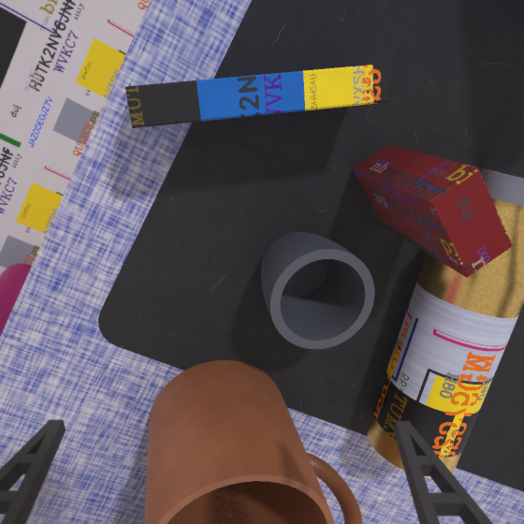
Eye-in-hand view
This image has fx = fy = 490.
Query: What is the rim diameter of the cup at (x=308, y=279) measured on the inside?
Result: Approximately 0.04 metres.
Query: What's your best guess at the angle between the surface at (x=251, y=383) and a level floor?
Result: Approximately 89 deg.
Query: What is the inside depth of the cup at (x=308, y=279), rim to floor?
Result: Approximately 0.04 metres.
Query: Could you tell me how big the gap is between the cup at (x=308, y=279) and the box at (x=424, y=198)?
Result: Approximately 0.03 metres.
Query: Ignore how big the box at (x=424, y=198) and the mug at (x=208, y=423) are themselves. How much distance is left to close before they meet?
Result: Approximately 0.11 metres.
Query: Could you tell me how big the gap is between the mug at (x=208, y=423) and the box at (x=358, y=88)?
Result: Approximately 0.14 metres.
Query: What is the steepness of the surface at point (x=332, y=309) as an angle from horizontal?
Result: Approximately 85 deg.
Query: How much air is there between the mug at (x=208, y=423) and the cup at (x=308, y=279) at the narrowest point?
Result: Approximately 0.04 metres.
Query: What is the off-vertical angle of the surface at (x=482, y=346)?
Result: Approximately 85 deg.
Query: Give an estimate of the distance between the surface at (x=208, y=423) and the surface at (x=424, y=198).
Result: Approximately 0.14 metres.
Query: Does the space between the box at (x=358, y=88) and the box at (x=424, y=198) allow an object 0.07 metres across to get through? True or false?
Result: False.
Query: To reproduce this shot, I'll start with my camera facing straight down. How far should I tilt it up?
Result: Approximately 23 deg.
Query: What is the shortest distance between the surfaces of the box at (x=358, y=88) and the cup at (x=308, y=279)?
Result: Approximately 0.06 metres.
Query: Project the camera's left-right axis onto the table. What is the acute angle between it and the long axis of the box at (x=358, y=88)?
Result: Approximately 5 deg.
